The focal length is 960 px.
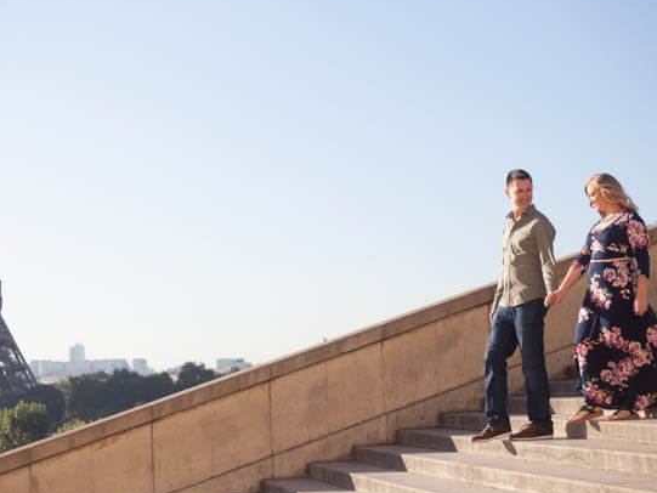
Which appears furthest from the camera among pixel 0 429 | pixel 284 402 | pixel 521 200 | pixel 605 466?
pixel 0 429

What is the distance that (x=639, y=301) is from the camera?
6.12m

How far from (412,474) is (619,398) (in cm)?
155

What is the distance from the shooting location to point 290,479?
26.3 feet

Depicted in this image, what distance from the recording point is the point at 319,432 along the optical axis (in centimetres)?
821

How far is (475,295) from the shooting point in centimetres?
860

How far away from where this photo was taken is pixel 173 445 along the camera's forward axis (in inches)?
312

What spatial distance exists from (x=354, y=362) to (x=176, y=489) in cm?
183

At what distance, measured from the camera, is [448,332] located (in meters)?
8.56

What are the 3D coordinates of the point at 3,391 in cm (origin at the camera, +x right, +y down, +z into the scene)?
(-2235, 997, 6602)

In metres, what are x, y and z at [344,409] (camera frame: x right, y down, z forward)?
(0.14, 1.40, 8.28)

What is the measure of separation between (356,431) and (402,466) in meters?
1.18

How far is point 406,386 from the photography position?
27.6ft

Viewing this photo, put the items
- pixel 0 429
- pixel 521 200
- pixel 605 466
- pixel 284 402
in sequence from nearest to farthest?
pixel 605 466 → pixel 521 200 → pixel 284 402 → pixel 0 429

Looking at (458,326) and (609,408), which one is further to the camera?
(458,326)

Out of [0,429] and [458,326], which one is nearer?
[458,326]

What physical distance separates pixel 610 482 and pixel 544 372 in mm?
1375

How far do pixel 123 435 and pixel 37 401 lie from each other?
68.6 m

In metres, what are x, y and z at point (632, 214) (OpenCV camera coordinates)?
(1.99, -0.21, 6.34)

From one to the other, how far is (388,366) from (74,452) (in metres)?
2.71

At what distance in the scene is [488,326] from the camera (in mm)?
8673

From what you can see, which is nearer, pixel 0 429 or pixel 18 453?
pixel 18 453

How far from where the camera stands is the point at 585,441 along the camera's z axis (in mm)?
6163
